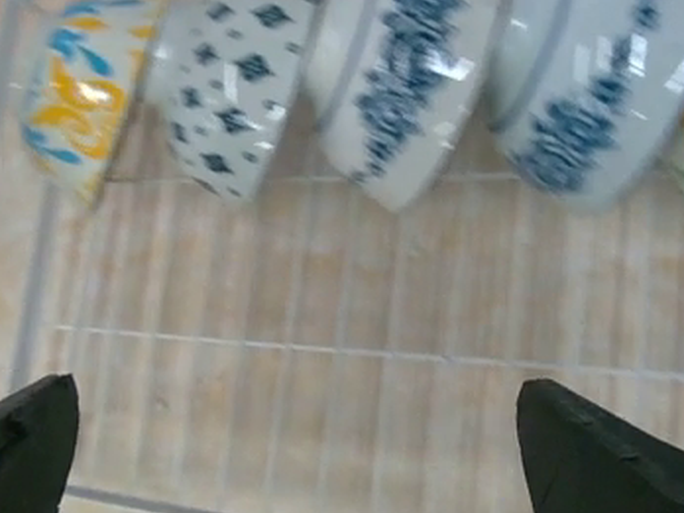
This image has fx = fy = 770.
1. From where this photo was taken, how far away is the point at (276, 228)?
438 mm
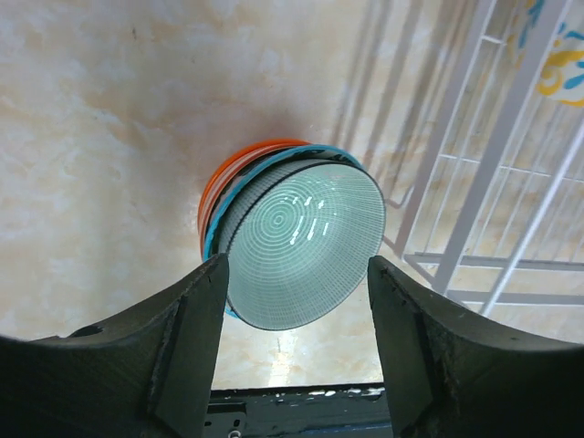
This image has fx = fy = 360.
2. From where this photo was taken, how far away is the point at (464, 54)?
283 mm
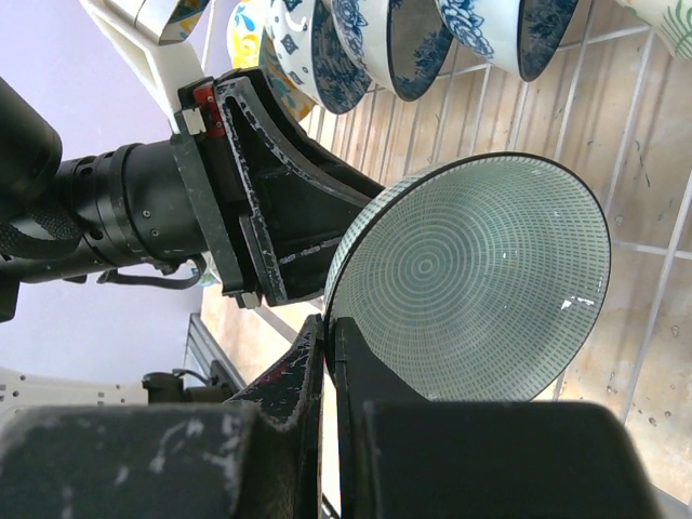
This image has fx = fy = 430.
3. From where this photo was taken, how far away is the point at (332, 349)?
108 mm
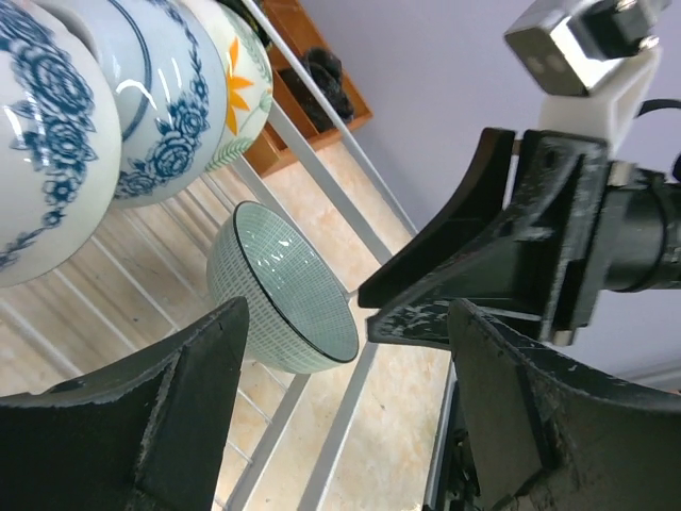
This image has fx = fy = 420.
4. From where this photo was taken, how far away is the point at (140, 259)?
287 mm
